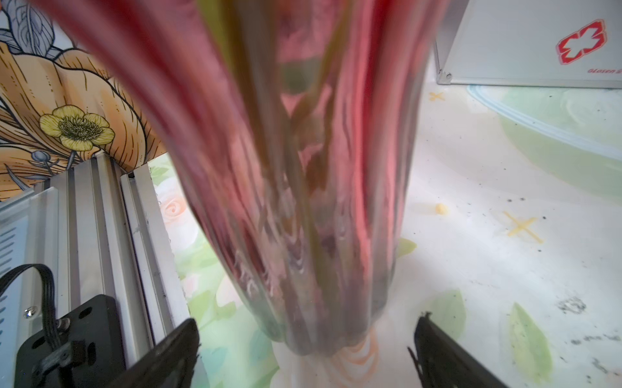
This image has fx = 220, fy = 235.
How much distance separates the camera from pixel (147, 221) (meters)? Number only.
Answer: 0.232
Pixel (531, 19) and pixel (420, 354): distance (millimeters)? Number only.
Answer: 334
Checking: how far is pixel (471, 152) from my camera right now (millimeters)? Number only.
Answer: 231
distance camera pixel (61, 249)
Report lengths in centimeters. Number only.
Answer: 22.5
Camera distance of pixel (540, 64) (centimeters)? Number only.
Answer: 25.6
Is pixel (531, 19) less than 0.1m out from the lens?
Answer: no
